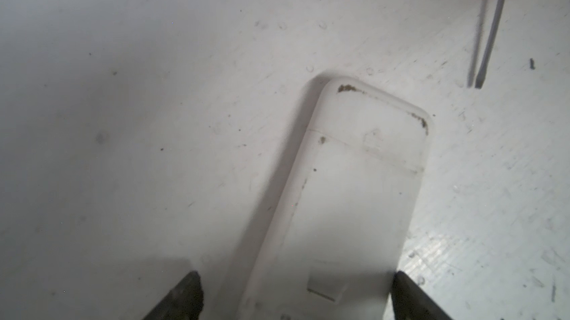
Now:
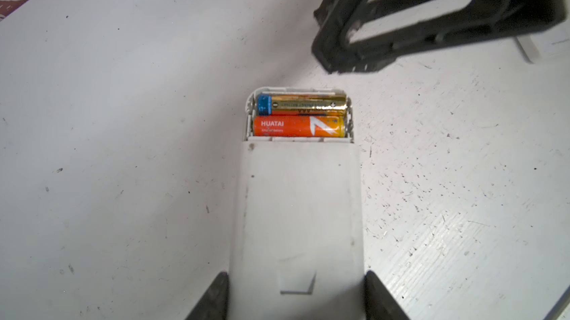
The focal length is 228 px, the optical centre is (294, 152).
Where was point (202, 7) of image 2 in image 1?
out of view
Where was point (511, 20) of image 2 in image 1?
moved
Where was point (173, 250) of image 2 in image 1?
out of view
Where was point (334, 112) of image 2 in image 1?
moved
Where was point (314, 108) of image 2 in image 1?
moved
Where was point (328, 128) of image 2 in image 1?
moved
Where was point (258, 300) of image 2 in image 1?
moved
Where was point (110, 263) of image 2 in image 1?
out of view
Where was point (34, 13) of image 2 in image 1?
out of view
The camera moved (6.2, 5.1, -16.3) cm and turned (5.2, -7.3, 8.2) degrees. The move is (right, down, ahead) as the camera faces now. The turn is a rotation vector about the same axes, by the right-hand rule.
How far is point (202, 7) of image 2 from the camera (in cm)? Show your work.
Match in image 1: out of view, so can't triangulate
Estimated depth ≈ 31.1 cm
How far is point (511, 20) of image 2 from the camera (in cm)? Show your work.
Match in image 1: it moved, so can't triangulate
Estimated depth ≈ 7.7 cm
